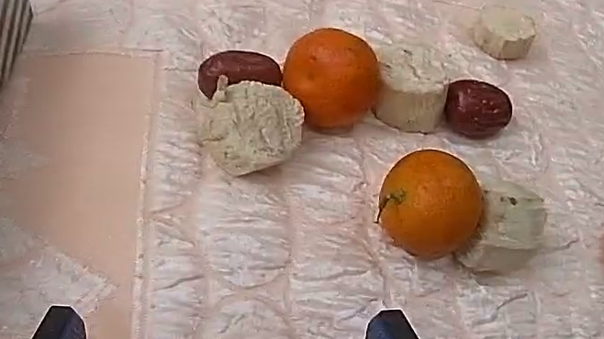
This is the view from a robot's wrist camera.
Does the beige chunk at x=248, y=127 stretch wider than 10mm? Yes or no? Yes.
